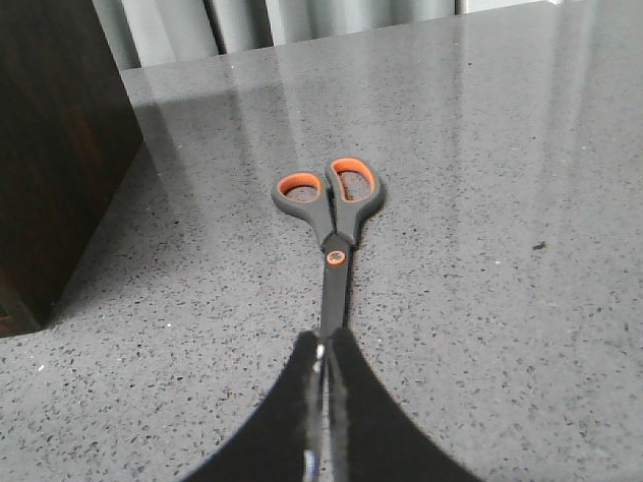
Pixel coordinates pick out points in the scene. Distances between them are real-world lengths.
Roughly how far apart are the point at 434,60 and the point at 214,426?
48.2 cm

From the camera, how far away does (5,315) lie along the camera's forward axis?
0.937ft

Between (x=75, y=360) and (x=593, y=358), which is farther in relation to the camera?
(x=75, y=360)

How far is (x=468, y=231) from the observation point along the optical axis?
312mm

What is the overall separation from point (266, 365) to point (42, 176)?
186 mm

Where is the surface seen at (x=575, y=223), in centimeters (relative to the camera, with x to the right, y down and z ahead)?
(15.4, -1.1, 30.4)

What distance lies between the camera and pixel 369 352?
0.811 feet

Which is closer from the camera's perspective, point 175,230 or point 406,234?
point 406,234

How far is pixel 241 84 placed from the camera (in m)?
0.59

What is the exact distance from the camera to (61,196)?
33.0cm

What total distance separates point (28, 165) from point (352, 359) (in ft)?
0.91

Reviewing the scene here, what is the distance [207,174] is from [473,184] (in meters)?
0.22

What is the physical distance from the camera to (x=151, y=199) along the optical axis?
401 mm

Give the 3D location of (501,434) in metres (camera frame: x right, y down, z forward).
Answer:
(0.073, 0.078, 0.204)

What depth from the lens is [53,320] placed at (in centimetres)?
30.0

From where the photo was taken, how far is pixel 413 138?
0.42 m

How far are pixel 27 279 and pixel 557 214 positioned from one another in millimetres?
317

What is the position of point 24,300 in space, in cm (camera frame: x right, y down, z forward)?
(-16.6, 3.3, 28.3)

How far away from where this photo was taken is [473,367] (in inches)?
9.10

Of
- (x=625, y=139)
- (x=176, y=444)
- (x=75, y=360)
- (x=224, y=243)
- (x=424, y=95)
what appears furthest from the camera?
(x=424, y=95)

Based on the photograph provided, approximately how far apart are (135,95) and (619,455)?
0.60 metres

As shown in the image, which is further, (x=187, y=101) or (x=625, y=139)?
(x=187, y=101)

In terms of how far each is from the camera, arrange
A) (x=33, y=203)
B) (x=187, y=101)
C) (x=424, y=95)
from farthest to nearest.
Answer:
(x=187, y=101) > (x=424, y=95) > (x=33, y=203)
